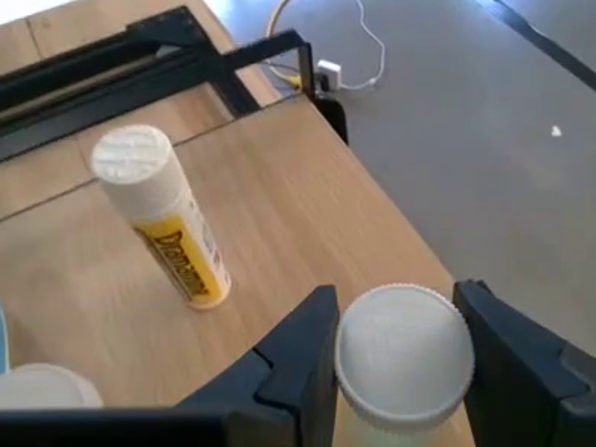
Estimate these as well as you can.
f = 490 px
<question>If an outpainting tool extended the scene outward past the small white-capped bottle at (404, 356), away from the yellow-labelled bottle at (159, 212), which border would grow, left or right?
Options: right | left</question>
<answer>right</answer>
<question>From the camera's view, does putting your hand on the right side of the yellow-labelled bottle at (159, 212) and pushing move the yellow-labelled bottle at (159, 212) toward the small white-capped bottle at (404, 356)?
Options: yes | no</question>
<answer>no</answer>
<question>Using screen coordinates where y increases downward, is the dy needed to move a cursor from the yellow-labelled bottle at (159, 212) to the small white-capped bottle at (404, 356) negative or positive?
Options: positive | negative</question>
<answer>positive</answer>
